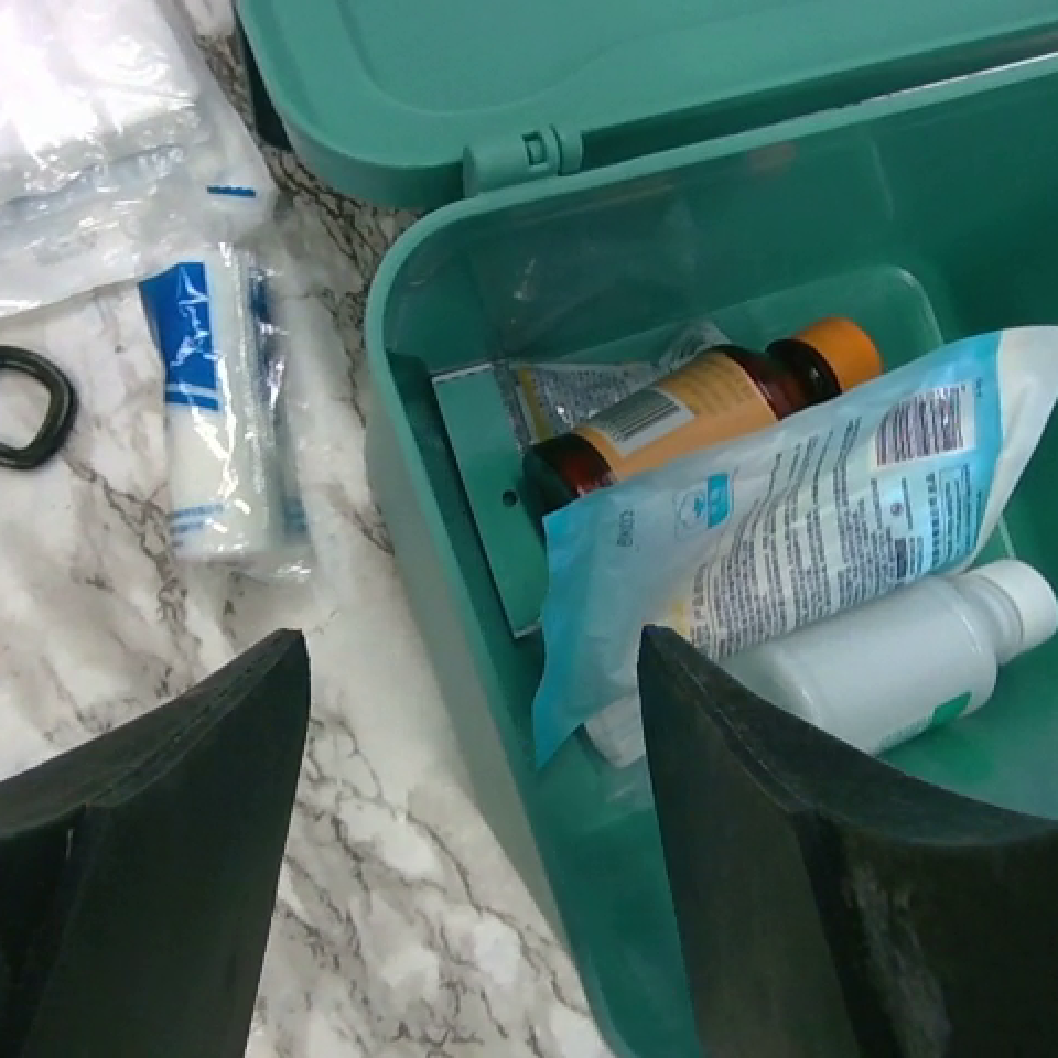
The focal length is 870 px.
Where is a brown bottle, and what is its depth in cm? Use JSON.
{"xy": [732, 391], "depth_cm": 22.4}
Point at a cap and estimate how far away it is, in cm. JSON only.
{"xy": [1021, 585], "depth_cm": 26.3}
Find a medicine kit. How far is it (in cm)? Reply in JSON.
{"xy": [937, 175], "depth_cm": 21.3}
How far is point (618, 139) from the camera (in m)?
0.156
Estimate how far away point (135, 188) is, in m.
0.244
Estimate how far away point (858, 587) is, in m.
0.238
